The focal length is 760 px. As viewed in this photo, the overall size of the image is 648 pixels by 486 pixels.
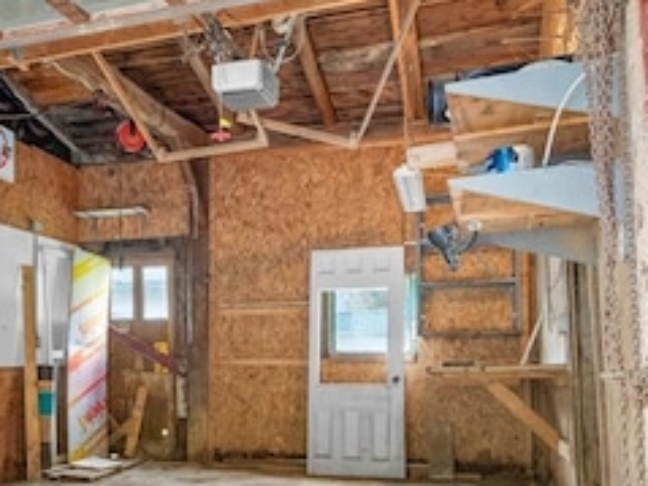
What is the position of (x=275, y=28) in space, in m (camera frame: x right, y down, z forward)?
(-0.36, -1.35, 5.06)

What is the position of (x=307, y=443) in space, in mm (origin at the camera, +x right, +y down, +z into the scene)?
(-184, 1875, 7060)

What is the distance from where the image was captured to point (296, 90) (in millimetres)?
6829

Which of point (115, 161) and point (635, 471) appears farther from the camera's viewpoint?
point (115, 161)

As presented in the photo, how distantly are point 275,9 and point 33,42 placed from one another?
40.2 inches

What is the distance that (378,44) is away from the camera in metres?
5.92

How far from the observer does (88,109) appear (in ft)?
23.0

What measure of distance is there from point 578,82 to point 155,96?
450 centimetres

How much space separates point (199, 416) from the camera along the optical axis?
7312 millimetres

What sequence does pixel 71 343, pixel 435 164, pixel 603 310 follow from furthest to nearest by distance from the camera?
pixel 71 343, pixel 435 164, pixel 603 310

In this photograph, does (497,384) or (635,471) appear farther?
(497,384)

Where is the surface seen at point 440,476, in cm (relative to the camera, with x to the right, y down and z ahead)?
(94, 202, 673)

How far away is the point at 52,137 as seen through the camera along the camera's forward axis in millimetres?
7354

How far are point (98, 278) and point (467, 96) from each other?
18.0 ft

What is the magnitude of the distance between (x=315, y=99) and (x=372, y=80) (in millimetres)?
495

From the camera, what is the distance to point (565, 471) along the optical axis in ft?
18.2

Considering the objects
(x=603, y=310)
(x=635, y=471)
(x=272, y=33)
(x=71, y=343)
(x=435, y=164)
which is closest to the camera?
(x=635, y=471)

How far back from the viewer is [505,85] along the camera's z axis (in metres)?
2.78

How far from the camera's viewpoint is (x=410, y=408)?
7.10 meters

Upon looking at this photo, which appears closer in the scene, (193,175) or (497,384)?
(497,384)

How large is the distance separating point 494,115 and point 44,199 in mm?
5241

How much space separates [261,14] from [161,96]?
3527 mm

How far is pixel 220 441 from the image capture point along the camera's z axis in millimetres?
7273
